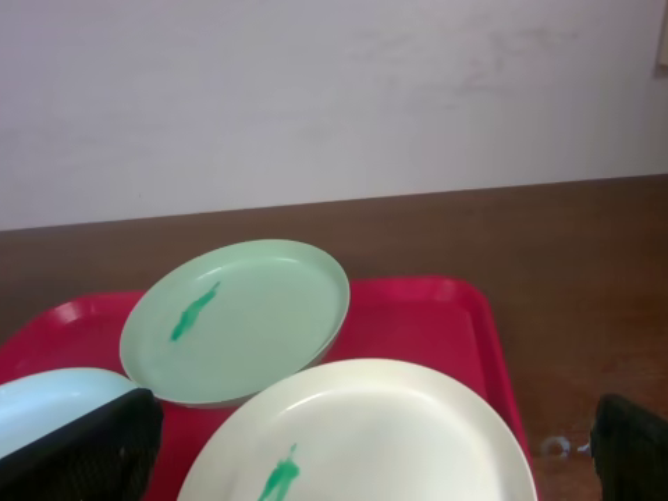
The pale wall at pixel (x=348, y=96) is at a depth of 55.0 cm.
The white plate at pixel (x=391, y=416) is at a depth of 29.1 cm.
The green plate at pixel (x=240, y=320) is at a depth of 40.3 cm.
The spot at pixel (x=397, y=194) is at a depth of 61.0 cm.
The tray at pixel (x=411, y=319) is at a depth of 38.1 cm.
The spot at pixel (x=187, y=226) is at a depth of 62.5 cm.
